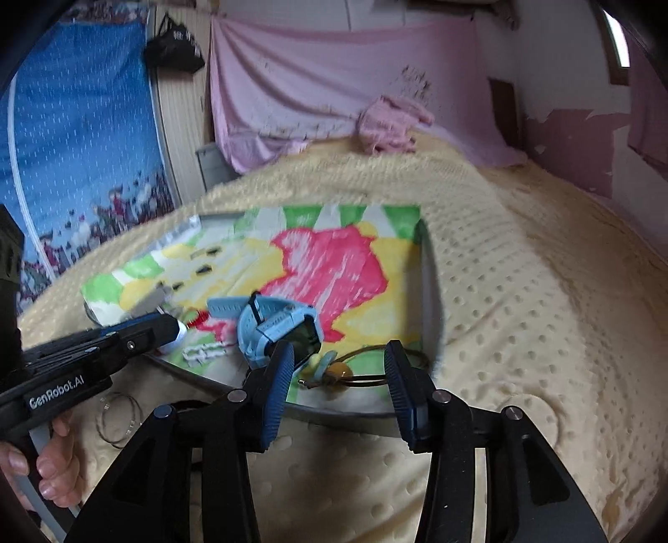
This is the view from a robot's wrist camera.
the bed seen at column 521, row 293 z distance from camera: 0.197 m
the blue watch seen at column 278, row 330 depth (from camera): 0.138 m
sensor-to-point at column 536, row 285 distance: 0.205 m
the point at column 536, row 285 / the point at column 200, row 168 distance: 1.581 m
